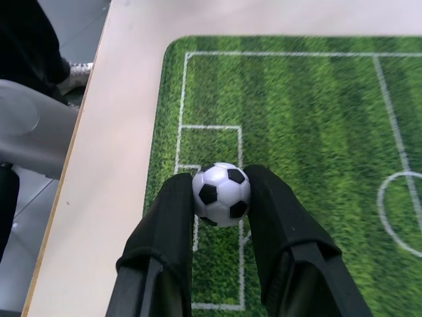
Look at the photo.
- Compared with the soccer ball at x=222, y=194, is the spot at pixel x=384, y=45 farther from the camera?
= Yep.
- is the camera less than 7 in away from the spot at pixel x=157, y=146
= Yep.
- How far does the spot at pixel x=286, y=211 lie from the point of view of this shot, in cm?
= 6.8
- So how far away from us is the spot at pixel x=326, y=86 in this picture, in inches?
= 5.6
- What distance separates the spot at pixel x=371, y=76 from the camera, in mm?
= 144
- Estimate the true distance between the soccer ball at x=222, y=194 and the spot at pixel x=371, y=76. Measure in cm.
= 12.1
